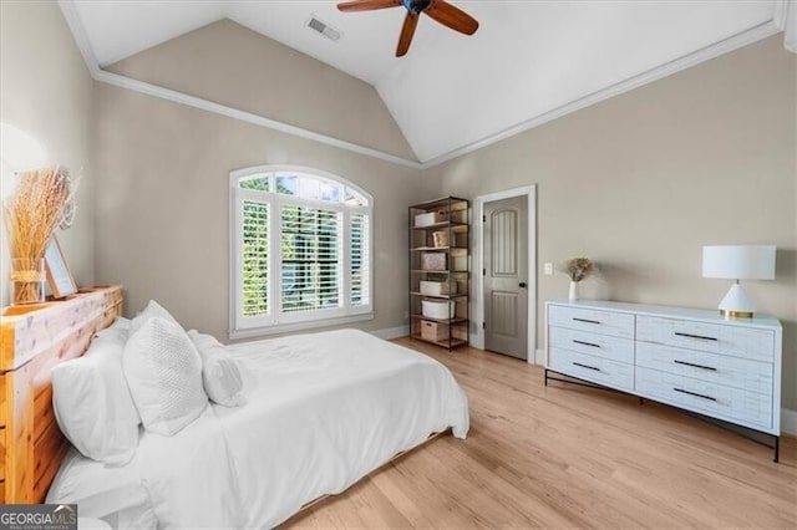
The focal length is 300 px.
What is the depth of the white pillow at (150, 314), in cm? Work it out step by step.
Opposite edges: (129, 331), (179, 323)
Actual size ≈ 34.2 cm
Size in pixels = √((179 − 129)² + (331 − 323)²) = 51 px
Depth = focal length × actual size ÷ size in pixels = 300 × 34.2 ÷ 51 = 201.2 cm
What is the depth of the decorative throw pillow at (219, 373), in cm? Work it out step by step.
Opposite edges: (208, 334), (230, 407)
Actual size ≈ 36.9 cm
Size in pixels = √((230 − 208)² + (407 − 334)²) = 76 px
Depth = focal length × actual size ÷ size in pixels = 300 × 36.9 ÷ 76 = 145.7 cm
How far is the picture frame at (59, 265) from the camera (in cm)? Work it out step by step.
Opposite edges: (51, 237), (73, 295)
Actual size ≈ 34.9 cm
Size in pixels = √((73 − 51)² + (295 − 237)²) = 62 px
Depth = focal length × actual size ÷ size in pixels = 300 × 34.9 ÷ 62 = 168.9 cm
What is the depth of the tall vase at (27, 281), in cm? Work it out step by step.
Opposite edges: (27, 258), (27, 304)
Actual size ≈ 19.0 cm
Size in pixels = 304 − 258 = 46 px
Depth = focal length × actual size ÷ size in pixels = 300 × 19.0 ÷ 46 = 123.9 cm
